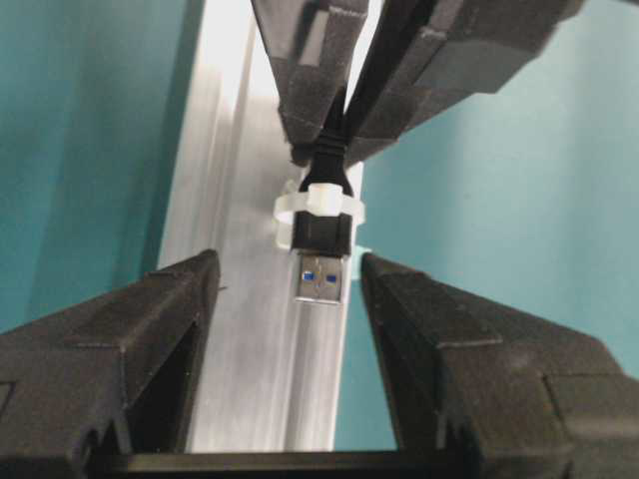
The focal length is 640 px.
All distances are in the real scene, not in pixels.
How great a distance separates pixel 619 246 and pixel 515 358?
7.10 inches

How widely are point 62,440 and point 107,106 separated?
177mm

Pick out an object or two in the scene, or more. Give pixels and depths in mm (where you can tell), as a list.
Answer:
- silver rail (250, 329): 192 mm
- white ring (318, 205)

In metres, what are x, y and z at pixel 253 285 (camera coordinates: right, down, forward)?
(-0.017, 0.016, 0.195)

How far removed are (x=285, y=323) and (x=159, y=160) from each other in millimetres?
76

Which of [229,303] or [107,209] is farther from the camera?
[107,209]

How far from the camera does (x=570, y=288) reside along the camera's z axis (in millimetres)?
232

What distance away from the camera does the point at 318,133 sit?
0.481 feet

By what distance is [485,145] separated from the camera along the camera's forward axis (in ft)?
0.789

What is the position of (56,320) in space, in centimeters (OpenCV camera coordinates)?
(-3.9, 1.3, 9.7)

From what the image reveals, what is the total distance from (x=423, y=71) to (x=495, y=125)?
135mm

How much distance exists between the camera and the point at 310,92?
0.129 m

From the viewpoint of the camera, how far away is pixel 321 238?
156mm

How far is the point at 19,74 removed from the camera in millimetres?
226

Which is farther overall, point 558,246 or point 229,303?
point 558,246

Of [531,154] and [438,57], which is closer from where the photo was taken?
[438,57]

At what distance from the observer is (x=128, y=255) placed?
0.215 m

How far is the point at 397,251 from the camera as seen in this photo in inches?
8.90
